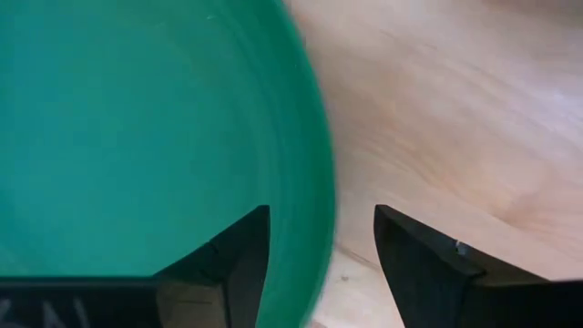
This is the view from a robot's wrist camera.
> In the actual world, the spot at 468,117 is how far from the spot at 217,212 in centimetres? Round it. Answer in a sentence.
They're about 12 cm apart.
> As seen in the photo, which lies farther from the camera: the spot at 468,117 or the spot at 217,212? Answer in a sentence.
It would be the spot at 217,212.
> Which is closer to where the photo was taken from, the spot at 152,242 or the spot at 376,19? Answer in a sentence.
The spot at 376,19 sits closer.
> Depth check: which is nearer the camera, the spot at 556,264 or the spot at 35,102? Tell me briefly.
Closer: the spot at 556,264
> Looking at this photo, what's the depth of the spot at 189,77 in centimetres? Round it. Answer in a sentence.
It's 14 cm away.
